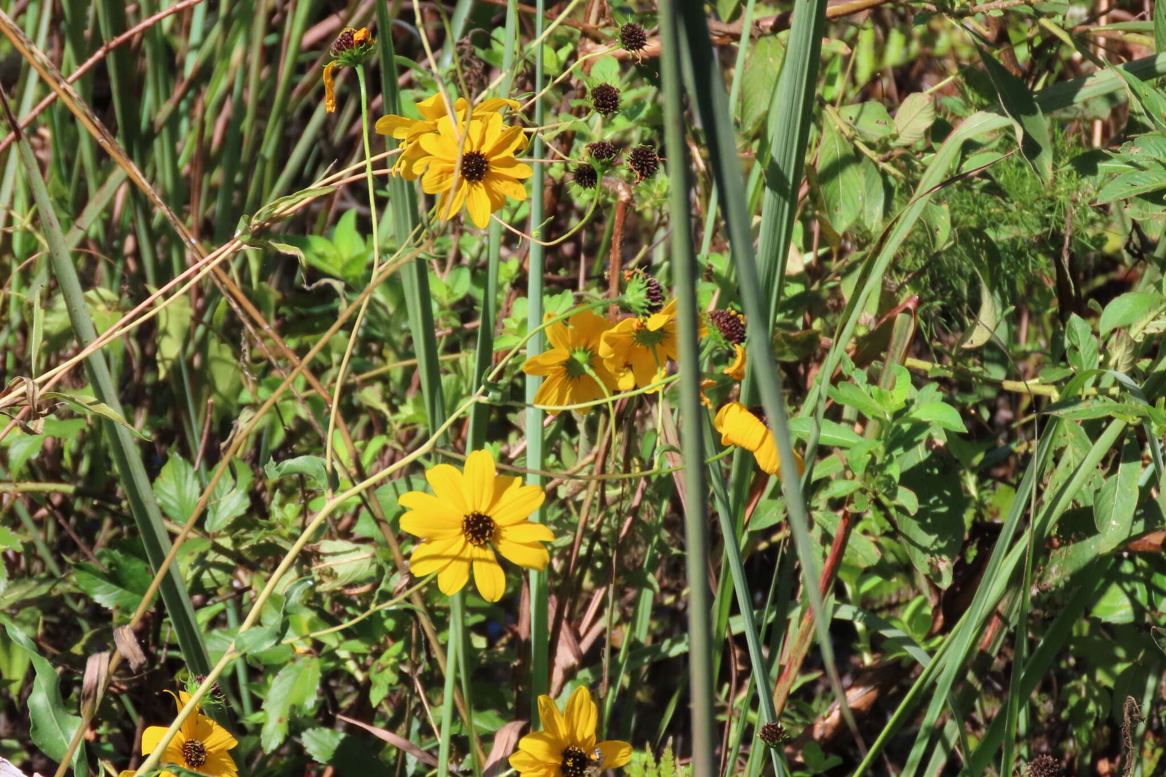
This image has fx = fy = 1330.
The spent flower head @ (x=347, y=57), length end to end? Answer: 3.6 cm.
Please estimate how far the wilted flower @ (x=751, y=436) lies from the green leaf @ (x=1023, y=116). Answer: 18.8 cm.
what is distance of the green leaf @ (x=1023, y=116) to the camera Answer: 54.6 cm.
At what distance from the camera does the wilted flower @ (x=751, y=436) appear? Answer: 47.8 cm.
